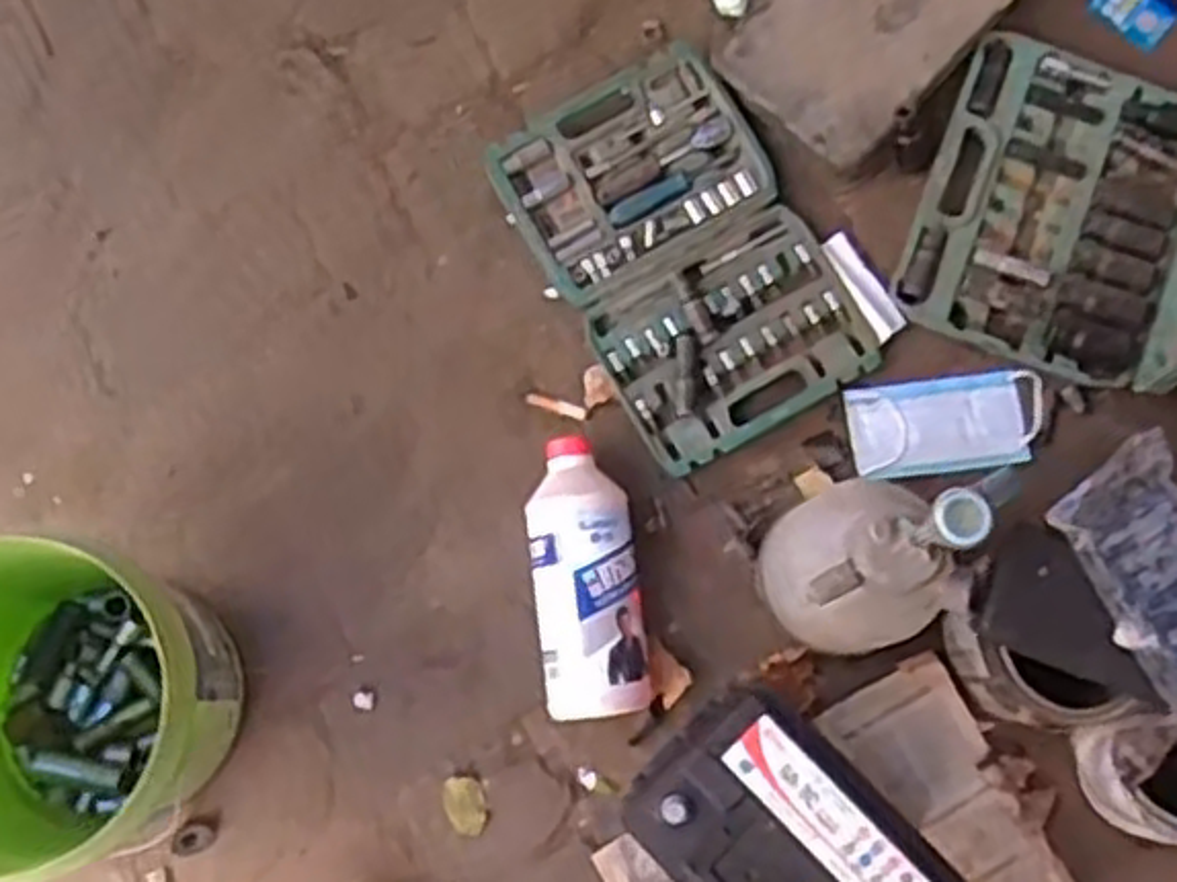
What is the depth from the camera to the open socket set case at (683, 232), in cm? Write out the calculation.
Edges: (580, 94), (780, 425)
Actual span parallel to the image plane ≈ 37.7 cm
Span in pixels = √((780 - 580)² + (425 - 94)²) = 387 px
Focal length ≈ 1230 px
Distance = focal length × actual span / span in pixels = 1230 × 37.7 / 387 = 119.8 cm
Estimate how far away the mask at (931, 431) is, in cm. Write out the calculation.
Edges: (848, 437), (1044, 413)
Actual span parallel to the image plane ≈ 19.2 cm
Span in pixels = √((1044 - 848)² + (437 - 413)²) = 197 px
Distance = focal length × actual span / span in pixels = 1230 × 19.2 / 197 = 119.9 cm
